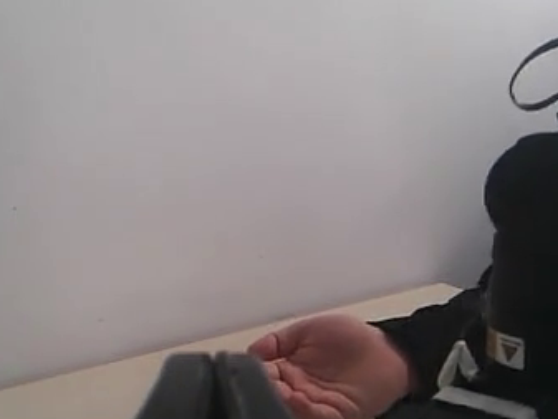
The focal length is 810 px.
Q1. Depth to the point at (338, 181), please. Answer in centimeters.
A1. 96.9

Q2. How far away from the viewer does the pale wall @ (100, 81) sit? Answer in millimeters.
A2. 734

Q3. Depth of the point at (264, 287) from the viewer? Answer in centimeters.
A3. 93.5

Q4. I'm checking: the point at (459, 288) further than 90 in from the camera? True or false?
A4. False.

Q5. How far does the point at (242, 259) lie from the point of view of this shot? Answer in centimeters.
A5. 90.3

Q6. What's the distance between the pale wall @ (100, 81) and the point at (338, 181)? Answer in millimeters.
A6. 341

